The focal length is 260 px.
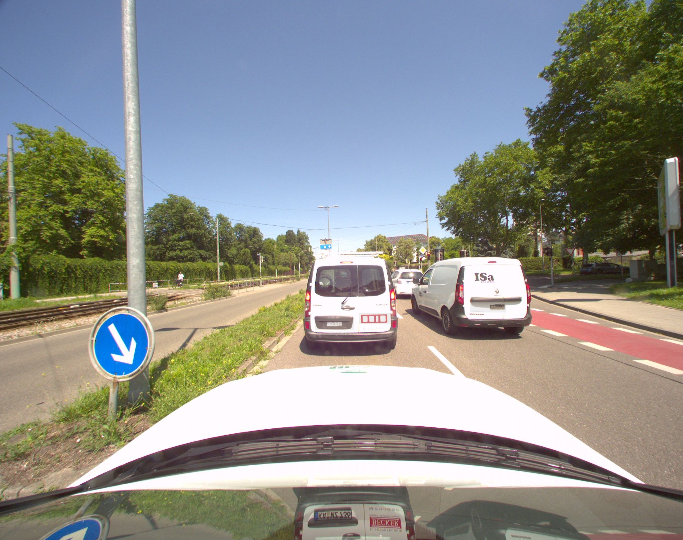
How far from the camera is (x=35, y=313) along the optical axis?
37.4 ft

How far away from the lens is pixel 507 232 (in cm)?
3795

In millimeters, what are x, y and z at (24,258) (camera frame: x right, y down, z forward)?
(-21302, -629, 16894)

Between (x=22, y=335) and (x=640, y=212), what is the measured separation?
88.4 feet

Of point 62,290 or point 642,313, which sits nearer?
point 642,313

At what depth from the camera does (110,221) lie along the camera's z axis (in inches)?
955

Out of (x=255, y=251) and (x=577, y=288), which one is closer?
(x=577, y=288)

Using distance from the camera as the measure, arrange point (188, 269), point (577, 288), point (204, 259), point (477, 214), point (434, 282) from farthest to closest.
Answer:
point (204, 259)
point (477, 214)
point (188, 269)
point (577, 288)
point (434, 282)

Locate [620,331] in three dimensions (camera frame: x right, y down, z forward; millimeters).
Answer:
(6330, 1437, 5908)

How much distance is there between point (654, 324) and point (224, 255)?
55561 millimetres

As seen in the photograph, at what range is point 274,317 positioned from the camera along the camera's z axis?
6.96 metres

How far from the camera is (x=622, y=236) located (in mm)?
15476

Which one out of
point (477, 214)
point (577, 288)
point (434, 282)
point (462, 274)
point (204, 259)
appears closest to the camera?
point (462, 274)

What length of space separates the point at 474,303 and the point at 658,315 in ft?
19.9

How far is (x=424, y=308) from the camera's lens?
7.45 metres

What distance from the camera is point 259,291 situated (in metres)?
21.6

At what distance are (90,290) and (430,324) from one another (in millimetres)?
27837

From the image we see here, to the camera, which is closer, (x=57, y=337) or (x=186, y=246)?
(x=57, y=337)

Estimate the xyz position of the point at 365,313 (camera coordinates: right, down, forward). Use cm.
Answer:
(35, 78, 451)

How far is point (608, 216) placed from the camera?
16.0 m

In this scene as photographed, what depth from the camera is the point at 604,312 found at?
7718mm

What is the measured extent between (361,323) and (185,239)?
48.1m

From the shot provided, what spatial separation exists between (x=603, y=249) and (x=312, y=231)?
77.6 ft
